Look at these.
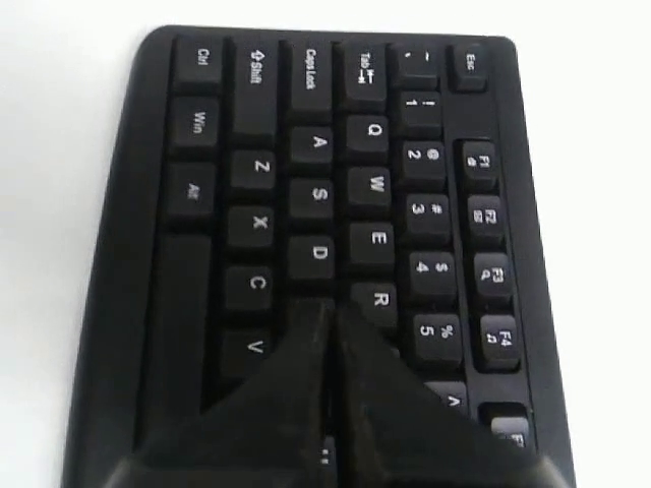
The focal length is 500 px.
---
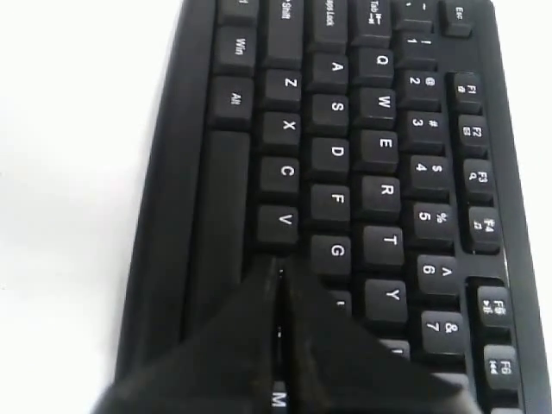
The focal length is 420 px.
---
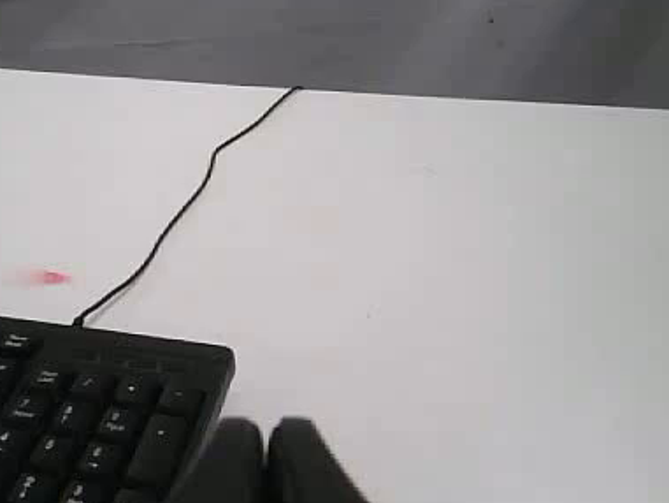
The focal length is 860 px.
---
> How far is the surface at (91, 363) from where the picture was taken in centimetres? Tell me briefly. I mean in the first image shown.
Close to 14.9 centimetres.
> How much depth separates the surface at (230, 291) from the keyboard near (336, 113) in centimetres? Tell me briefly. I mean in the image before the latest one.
2.4 centimetres behind.
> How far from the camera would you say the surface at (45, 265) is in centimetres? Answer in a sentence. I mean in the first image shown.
It's roughly 16.7 centimetres from the lens.
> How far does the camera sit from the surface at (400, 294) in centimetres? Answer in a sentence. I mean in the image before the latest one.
I'd estimate 14.7 centimetres.
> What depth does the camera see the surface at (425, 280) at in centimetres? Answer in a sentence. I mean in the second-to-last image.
It's 14.9 centimetres away.
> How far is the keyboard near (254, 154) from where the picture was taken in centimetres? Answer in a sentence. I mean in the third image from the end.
The depth is 16.5 centimetres.
